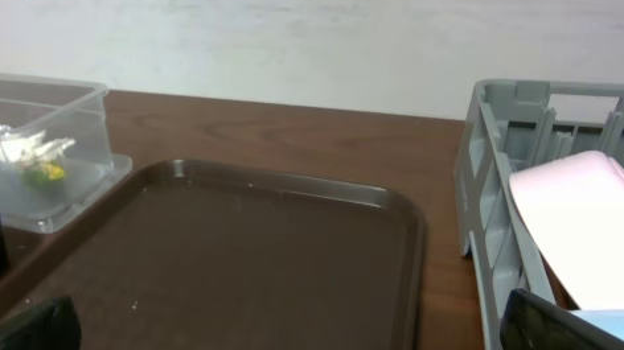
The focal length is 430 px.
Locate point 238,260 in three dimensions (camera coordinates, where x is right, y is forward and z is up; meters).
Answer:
(-0.061, 0.350, -0.071)

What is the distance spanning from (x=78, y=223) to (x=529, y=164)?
1.413ft

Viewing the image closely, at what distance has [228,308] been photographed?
1.010ft

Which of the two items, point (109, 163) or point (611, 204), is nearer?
point (611, 204)

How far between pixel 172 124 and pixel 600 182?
0.493m

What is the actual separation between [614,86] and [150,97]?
1.963 ft

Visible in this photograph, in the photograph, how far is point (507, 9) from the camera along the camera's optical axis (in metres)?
0.501

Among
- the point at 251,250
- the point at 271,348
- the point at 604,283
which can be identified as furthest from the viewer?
the point at 251,250

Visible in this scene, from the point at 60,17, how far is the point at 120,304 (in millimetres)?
567

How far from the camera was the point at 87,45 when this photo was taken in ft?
2.222

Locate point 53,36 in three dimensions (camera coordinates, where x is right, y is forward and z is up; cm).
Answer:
(-43.4, 68.5, 23.3)

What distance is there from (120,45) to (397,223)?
0.529 meters

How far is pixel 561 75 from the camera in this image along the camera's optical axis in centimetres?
52.2

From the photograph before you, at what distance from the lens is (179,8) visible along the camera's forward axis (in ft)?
1.981

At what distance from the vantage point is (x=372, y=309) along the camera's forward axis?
30.8cm

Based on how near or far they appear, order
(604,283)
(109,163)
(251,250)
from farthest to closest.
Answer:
(109,163), (251,250), (604,283)

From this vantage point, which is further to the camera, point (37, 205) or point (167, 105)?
point (167, 105)

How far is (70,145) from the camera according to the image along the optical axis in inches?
15.65

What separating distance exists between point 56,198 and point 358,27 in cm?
40.6

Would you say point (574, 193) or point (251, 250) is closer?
point (574, 193)

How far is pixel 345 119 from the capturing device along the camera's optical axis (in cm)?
59.3

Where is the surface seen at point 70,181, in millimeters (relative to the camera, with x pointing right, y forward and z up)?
(-246, 419, -7)

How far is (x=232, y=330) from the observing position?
291 millimetres
